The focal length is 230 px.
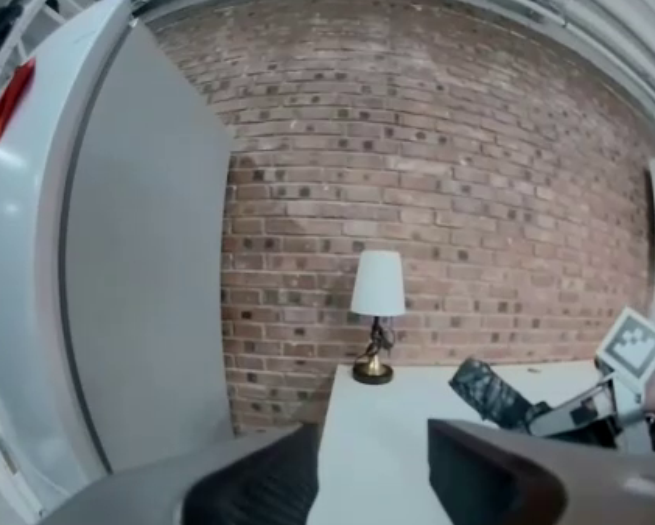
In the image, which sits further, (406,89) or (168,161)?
(406,89)

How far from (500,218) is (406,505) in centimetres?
87.3

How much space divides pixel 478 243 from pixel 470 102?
1.835 feet

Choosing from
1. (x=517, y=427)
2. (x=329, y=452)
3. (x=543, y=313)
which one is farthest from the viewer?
(x=543, y=313)

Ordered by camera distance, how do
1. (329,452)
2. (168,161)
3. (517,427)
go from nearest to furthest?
1. (517,427)
2. (329,452)
3. (168,161)

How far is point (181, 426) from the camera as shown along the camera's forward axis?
17.57 inches

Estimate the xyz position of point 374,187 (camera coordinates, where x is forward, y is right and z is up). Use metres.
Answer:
(0.752, 0.146, 0.245)

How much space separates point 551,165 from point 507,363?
833 millimetres

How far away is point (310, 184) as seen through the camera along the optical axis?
770 millimetres

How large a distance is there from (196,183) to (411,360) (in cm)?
82.8

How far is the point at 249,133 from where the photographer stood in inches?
31.42

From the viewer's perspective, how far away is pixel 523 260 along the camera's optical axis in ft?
2.272

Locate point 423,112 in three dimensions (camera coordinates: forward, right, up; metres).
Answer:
(0.747, 0.322, 0.547)

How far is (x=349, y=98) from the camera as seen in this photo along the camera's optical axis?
772 mm

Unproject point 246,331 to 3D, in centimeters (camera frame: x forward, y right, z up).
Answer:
(76.5, -27.9, -22.5)

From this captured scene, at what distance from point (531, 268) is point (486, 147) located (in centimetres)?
48.3

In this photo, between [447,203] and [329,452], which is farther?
[447,203]

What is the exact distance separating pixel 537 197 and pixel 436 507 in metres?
1.026

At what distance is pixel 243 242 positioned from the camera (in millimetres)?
781

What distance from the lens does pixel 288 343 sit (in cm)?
75.1

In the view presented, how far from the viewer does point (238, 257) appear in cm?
78.0

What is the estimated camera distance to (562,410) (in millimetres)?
147

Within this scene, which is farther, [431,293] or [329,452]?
[431,293]
